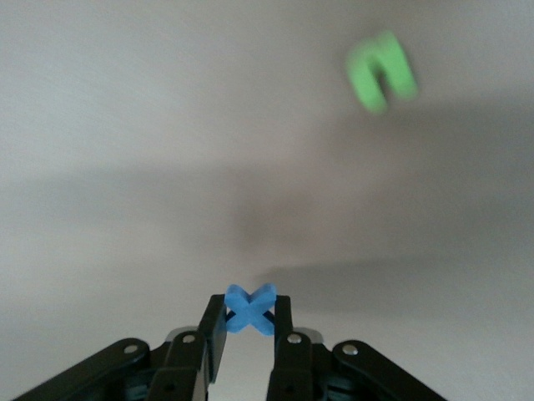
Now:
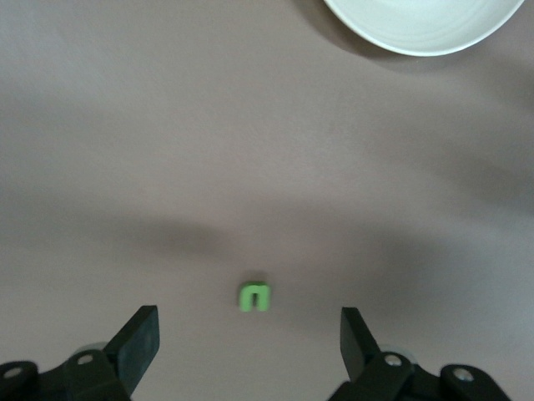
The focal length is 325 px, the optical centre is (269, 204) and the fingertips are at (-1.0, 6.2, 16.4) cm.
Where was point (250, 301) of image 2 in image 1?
[373, 78]
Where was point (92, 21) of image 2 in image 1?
out of view
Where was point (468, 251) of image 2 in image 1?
out of view
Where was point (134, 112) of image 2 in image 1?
out of view
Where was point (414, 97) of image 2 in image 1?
out of view
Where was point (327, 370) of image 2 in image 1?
out of view
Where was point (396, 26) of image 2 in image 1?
out of view
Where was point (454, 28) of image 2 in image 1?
out of view
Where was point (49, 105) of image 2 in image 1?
out of view
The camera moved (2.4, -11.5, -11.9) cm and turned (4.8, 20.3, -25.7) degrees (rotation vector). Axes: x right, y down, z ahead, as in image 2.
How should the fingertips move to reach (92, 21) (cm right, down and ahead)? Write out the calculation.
Same point in image 1: out of view, so can't triangulate
Depth by eye ≈ 21.8 cm
Right of the camera ≈ -12.1 cm
Down from the camera ≈ -12.4 cm
Offset = (right, down, depth) - fingertips = (-12.1, -12.4, 21.8) - (-1.0, 6.2, 16.4) = (-11.1, -18.6, 5.4) cm
If I closed now, would that point be between the fingertips? no
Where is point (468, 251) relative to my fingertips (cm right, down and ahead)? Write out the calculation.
Same point in image 1: out of view, so can't triangulate
Depth by eye ≈ 31.1 cm
Right of the camera ≈ 19.3 cm
Down from the camera ≈ 4.5 cm
Offset = (right, down, depth) - fingertips = (19.3, 4.5, 31.1) - (-1.0, 6.2, 16.4) = (20.3, -1.7, 14.7) cm
If I closed now, would that point be between the fingertips? no
